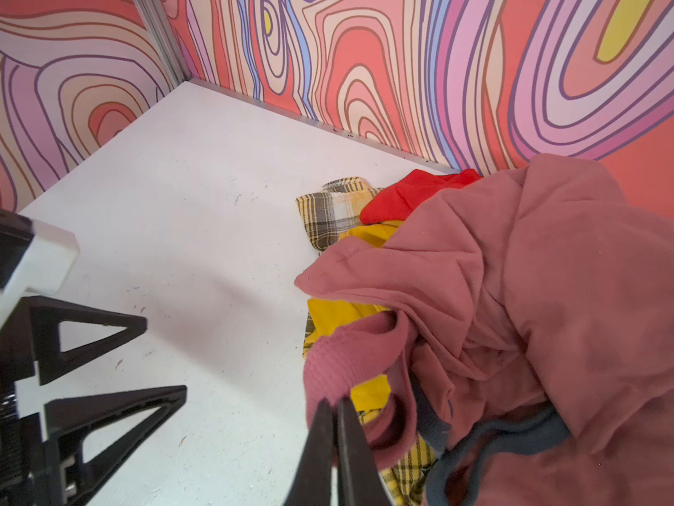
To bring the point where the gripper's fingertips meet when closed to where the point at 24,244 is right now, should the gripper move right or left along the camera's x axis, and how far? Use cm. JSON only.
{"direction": "left", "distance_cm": 15.2}

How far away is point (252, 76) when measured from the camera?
0.579 m

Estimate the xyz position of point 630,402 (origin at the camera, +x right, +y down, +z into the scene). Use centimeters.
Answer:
(18.1, 8.6, 17.8)

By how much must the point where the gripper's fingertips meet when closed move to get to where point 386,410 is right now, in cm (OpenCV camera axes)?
(2.6, 1.9, 3.9)

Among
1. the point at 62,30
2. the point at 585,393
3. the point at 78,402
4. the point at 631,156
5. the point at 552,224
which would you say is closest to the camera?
the point at 78,402

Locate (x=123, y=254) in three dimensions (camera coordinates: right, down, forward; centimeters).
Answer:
(-31.4, 0.2, 41.1)

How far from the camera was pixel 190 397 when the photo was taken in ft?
1.049

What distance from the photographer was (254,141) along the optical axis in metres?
0.526

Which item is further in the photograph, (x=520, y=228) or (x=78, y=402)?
(x=520, y=228)

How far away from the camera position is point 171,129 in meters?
0.547

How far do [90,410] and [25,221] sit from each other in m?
0.100

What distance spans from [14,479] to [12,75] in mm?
584

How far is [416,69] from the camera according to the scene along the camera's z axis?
16.89 inches

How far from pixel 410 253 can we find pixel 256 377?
0.744ft

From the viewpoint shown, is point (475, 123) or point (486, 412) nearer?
point (486, 412)

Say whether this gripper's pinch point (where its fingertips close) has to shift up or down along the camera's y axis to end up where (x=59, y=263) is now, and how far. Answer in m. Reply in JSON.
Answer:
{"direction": "up", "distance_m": 0.045}

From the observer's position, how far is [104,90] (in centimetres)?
54.8

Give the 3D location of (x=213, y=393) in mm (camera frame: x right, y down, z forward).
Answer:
(-141, 150, 322)

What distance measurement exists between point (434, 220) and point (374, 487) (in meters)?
0.231

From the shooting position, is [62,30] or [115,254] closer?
[115,254]

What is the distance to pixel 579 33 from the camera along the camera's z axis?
0.325m

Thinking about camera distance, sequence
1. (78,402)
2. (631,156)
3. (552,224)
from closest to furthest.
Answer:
(78,402) < (552,224) < (631,156)

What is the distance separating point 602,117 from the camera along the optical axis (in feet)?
1.203

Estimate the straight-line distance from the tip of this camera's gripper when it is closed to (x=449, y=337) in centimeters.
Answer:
13.6

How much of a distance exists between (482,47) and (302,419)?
48.4 cm

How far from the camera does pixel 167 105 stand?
22.97 inches

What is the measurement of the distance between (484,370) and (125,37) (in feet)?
2.577
